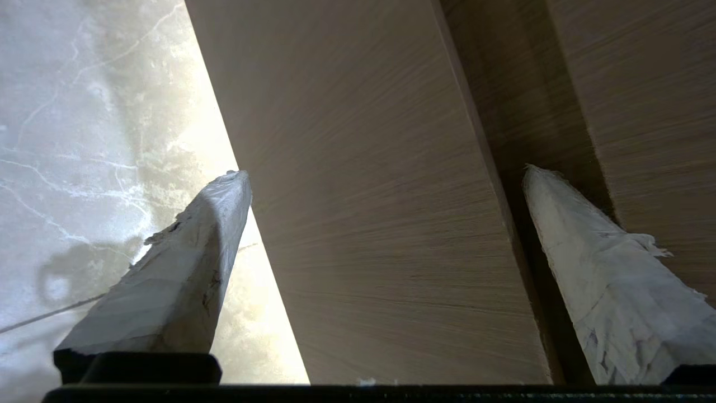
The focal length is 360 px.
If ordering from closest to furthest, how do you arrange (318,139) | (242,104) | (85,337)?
1. (85,337)
2. (318,139)
3. (242,104)

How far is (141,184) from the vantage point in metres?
0.46

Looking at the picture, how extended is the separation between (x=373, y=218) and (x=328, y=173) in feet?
0.13

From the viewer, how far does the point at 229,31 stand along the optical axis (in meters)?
0.26

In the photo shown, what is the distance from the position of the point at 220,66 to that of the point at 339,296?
20.5 centimetres

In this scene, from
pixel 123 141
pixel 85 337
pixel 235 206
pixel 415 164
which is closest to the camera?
pixel 85 337

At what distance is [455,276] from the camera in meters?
0.15

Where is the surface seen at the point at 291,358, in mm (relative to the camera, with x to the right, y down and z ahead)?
(-102, 221, 517)

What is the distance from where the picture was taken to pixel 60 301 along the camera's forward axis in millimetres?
398

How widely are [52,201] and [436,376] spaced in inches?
18.34

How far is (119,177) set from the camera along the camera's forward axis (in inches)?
17.66

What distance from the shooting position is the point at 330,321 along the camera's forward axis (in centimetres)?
24.6

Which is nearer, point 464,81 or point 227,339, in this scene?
point 464,81

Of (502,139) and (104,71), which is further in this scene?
(104,71)

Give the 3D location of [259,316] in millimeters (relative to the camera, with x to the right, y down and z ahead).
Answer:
(-143, 157, 504)

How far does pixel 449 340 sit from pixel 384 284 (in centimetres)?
4.3

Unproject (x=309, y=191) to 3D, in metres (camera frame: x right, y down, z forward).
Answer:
(-0.033, -0.007, 0.223)

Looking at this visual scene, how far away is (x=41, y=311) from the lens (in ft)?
1.27

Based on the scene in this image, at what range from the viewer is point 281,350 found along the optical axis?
1.678ft

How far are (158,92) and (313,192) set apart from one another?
39.4 centimetres

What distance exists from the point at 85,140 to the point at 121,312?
0.48 metres

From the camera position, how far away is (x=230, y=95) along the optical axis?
287 millimetres

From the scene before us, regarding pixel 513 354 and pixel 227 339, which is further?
pixel 227 339
